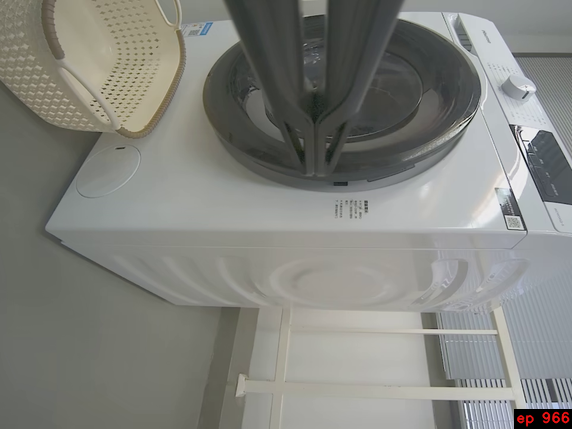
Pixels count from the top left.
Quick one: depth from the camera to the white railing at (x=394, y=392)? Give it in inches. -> Approximately 35.7 inches.
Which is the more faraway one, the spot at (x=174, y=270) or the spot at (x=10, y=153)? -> Looks like the spot at (x=174, y=270).
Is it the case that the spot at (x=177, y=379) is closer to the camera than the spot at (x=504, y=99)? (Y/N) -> N
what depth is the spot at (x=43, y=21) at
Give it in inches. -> I'd estimate 12.3 inches.
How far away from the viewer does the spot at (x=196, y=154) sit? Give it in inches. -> 18.7 inches or so.
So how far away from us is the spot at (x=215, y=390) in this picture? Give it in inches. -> That's 36.6 inches.
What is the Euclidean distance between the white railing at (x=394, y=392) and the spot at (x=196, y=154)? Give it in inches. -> About 37.3 inches apart.
